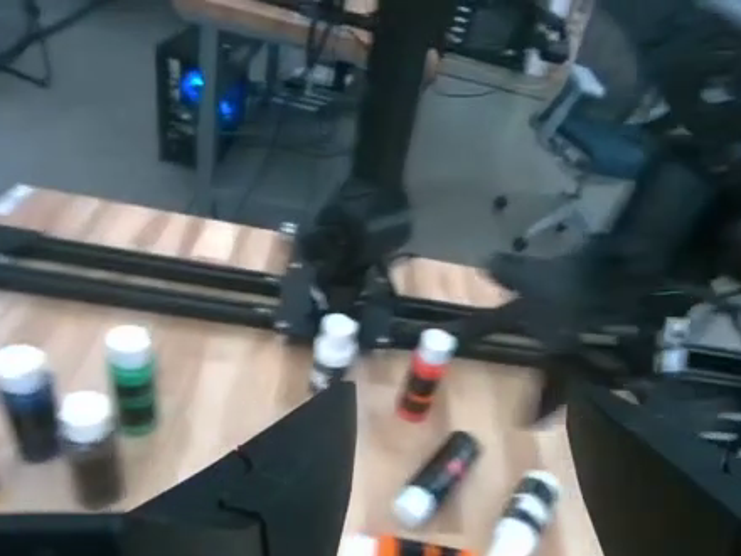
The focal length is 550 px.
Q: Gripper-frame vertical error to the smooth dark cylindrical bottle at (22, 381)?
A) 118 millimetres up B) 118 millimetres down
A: B
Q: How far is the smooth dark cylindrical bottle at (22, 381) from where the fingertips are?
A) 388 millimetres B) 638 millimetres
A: A
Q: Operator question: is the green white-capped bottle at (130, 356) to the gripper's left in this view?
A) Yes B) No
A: A
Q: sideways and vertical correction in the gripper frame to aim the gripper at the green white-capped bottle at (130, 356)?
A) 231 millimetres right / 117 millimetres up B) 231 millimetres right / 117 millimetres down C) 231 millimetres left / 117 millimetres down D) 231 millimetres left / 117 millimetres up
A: C
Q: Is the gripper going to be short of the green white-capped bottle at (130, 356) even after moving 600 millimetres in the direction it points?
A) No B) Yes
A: A
